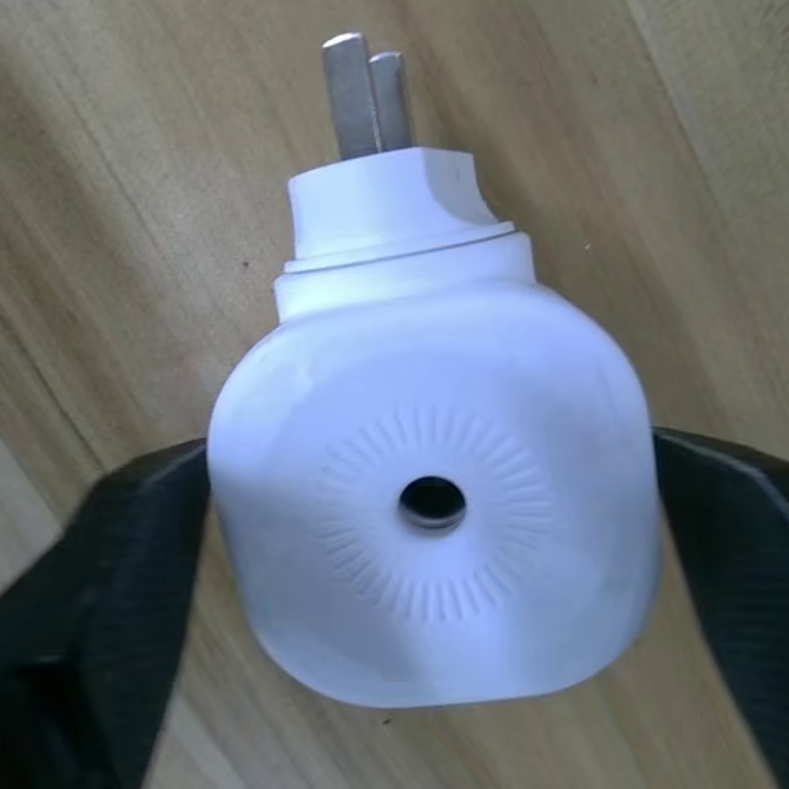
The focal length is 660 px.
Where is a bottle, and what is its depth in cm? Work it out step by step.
Pixel: (433, 455)
Endpoints: (382, 56), (461, 701)
Apparent size = sqrt((461 - 382)^2 + (701 - 56)^2) = 650 px
Real size ≈ 8.9 cm
Depth = focal length * real size / apparent size = 660 * 8.9 / 650 = 9.0 cm
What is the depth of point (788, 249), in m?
0.11
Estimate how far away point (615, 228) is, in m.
0.12
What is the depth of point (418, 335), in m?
0.08
